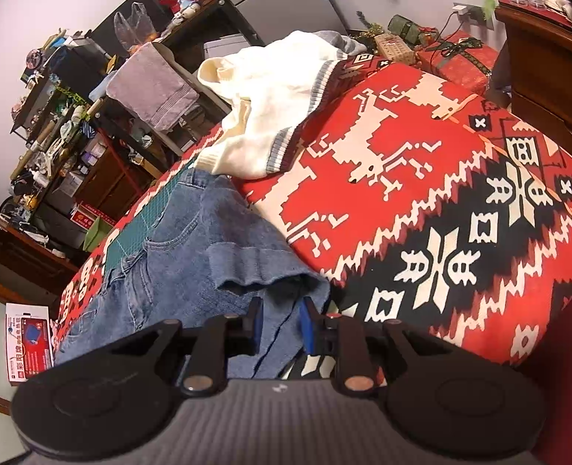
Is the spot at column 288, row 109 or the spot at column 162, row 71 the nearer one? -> The spot at column 288, row 109
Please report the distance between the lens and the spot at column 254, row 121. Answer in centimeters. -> 33.1 cm
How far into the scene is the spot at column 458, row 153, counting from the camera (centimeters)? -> 20.4 cm
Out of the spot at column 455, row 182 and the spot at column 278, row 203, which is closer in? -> The spot at column 455, row 182
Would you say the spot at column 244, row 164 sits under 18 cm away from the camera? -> No
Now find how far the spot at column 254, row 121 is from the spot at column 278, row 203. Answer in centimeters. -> 11.9 cm
